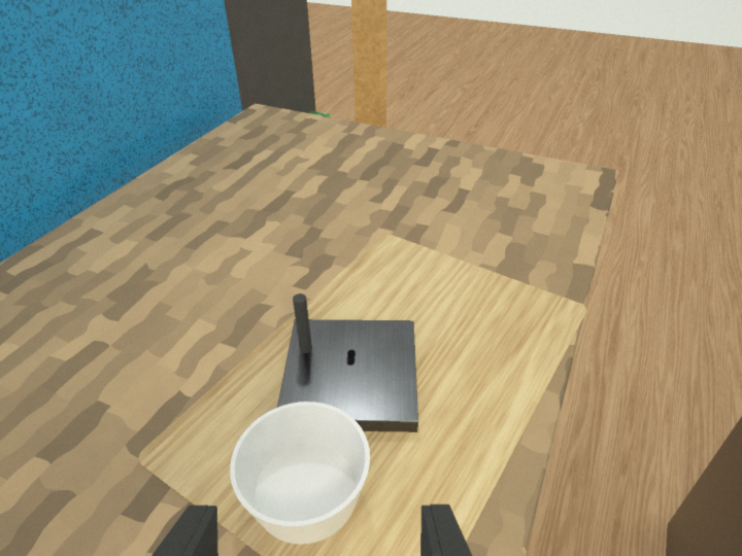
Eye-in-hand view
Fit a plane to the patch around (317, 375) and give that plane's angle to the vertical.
90 deg.
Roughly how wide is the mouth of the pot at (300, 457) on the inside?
94 millimetres.
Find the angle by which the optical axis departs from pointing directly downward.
51 deg.
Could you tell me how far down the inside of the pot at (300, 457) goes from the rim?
40 millimetres.
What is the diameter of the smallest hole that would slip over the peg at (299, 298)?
12 millimetres.
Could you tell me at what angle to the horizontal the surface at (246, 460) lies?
78 deg.
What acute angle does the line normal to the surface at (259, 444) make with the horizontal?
12 deg.
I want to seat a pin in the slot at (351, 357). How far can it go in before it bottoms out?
15 millimetres.
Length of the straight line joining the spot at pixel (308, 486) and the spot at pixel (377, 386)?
106 millimetres.
